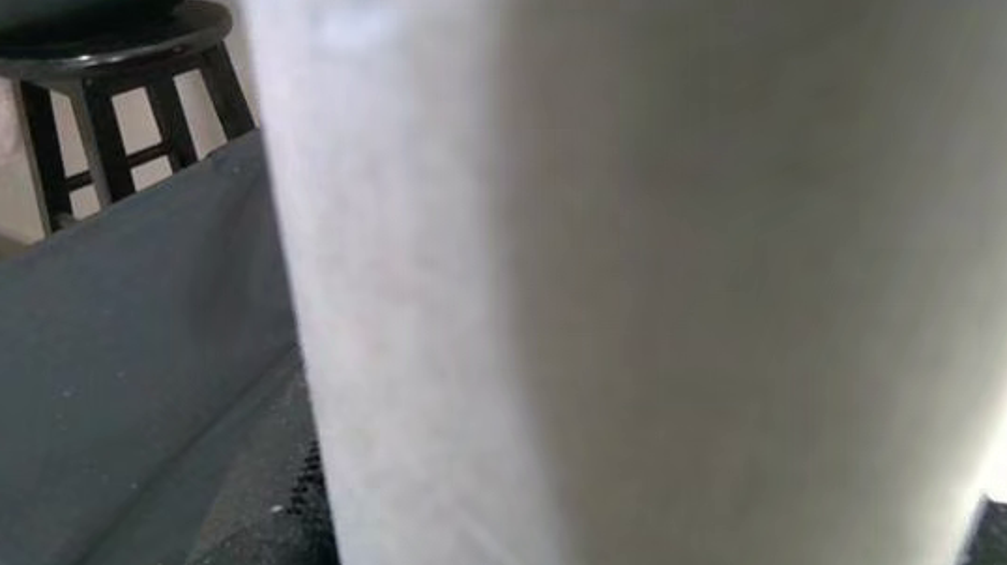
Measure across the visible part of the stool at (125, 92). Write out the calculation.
Actual size ≈ 24.6 cm
Edges: (27, 132), (227, 53)
Size in pixels = √((227 − 27)² + (132 − 53)²) = 215 px
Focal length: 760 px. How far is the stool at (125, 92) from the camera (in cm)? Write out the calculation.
Depth = focal length × actual size ÷ size in pixels = 760 × 24.6 ÷ 215 = 87.0 cm
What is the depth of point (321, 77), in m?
0.051
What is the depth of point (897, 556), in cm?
6.1
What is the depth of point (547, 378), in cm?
5.3
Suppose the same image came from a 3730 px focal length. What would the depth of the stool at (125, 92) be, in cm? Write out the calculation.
Depth = focal length × actual size ÷ size in pixels = 3730 × 24.6 ÷ 215 = 426.8 cm
